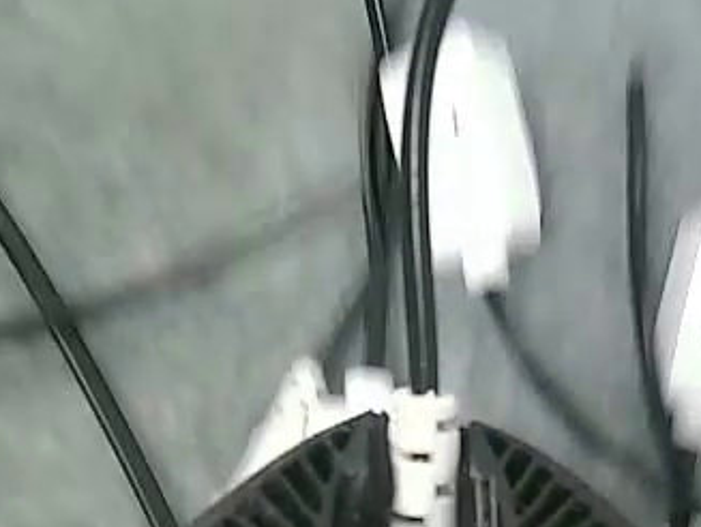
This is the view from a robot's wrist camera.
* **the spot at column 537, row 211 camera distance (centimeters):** 23.6
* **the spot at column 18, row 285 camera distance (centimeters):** 23.8
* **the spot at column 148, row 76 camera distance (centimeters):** 25.5
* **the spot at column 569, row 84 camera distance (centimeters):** 27.0
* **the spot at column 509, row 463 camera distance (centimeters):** 12.0
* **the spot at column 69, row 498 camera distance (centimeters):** 22.7
